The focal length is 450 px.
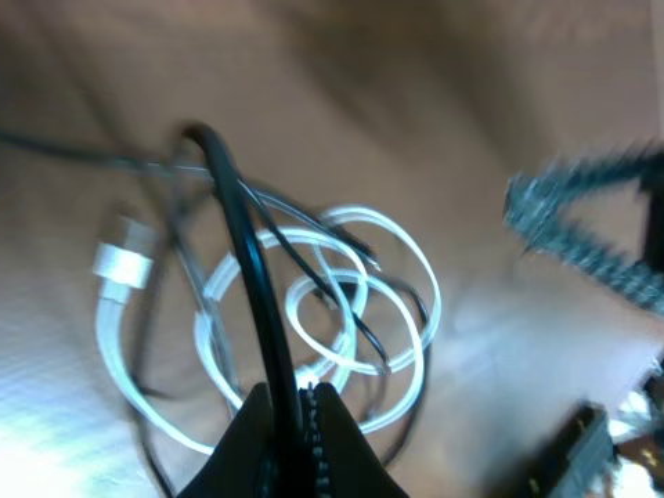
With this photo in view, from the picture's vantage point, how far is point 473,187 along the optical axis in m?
0.369

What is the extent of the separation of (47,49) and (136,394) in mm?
147

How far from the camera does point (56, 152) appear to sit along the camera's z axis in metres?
0.169

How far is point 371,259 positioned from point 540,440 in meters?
0.300

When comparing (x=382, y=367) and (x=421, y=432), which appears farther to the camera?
(x=421, y=432)

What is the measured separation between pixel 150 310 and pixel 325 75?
0.545 feet

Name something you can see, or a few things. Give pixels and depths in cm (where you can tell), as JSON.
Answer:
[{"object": "white cable", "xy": [364, 215]}, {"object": "black cable", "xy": [244, 249]}, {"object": "white plug", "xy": [126, 263], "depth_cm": 18.8}]

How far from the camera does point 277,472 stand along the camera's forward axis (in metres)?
0.073

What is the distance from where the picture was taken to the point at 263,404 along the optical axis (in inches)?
3.18

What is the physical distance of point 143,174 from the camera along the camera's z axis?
0.193 meters

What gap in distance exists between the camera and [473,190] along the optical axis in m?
0.369

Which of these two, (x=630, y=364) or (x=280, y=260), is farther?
(x=630, y=364)

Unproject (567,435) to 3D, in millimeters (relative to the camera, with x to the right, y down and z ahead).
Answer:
(240, 190, 476)

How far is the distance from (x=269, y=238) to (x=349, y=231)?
0.059m

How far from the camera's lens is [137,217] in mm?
191

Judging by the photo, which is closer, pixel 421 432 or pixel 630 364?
pixel 421 432

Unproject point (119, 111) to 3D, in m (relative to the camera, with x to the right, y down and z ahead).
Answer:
(-0.091, -0.059, 0.186)

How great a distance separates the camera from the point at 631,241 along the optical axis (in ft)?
2.043
